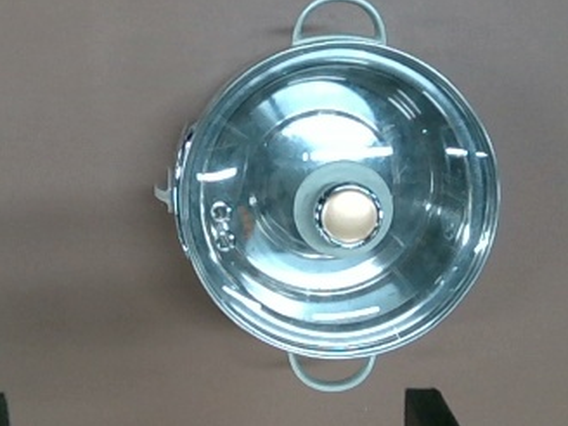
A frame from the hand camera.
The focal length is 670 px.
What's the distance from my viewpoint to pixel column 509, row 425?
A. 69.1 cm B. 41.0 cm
A. 69.1 cm

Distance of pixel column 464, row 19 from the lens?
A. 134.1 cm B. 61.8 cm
B. 61.8 cm

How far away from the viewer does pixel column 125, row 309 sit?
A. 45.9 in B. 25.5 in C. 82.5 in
B. 25.5 in

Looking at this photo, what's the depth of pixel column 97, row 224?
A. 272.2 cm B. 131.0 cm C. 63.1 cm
C. 63.1 cm

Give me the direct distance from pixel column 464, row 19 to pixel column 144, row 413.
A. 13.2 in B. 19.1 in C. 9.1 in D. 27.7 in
B. 19.1 in

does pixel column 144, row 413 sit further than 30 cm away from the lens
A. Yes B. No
A. Yes

